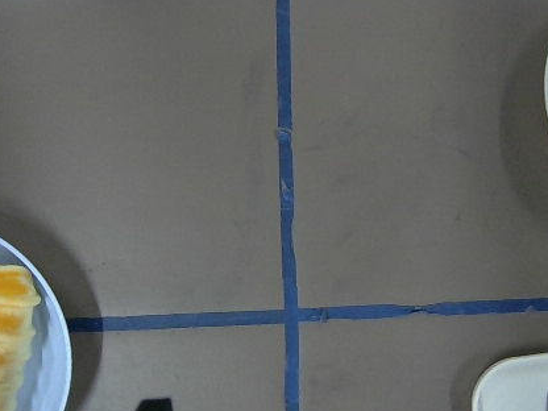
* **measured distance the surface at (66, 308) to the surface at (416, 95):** 0.29 m.
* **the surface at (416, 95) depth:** 0.43 m.
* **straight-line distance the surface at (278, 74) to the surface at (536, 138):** 0.19 m.
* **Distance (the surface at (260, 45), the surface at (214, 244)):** 0.14 m.
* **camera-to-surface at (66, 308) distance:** 0.44 m.
